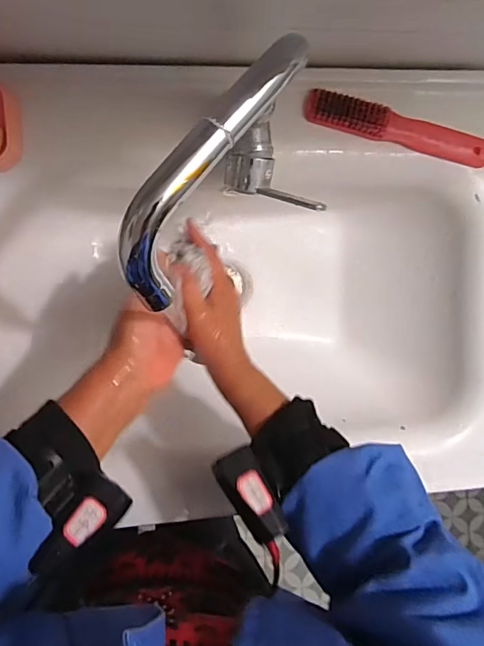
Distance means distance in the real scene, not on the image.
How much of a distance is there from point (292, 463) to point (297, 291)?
300mm

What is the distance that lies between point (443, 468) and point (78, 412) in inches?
16.80

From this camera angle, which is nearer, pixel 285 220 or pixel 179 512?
pixel 179 512

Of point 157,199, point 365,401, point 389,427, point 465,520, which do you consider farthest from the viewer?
point 465,520

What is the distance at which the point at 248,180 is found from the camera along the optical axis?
435mm

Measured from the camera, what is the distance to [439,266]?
22.61 inches

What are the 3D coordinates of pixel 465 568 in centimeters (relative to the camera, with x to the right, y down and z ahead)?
(13.5, 14.7, 32.0)

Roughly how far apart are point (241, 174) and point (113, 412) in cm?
24.2

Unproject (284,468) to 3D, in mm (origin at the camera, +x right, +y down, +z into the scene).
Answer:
(31, 112, 392)

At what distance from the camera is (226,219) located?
61.3 centimetres

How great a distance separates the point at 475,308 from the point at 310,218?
0.727 ft

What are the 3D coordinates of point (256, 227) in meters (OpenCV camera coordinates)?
(0.017, -0.132, 0.622)

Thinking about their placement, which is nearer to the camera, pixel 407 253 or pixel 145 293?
pixel 145 293

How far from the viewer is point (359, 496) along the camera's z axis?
0.366 meters

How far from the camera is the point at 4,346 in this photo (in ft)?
1.623

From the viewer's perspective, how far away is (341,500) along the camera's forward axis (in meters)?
0.370

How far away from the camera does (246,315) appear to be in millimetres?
651

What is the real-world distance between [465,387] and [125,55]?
548 millimetres

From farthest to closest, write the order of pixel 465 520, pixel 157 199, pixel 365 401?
pixel 465 520 > pixel 365 401 > pixel 157 199

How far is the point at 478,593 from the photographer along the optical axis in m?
0.312

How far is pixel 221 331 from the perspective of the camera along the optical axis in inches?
16.92

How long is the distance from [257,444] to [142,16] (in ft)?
1.485

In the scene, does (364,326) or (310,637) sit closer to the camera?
(310,637)
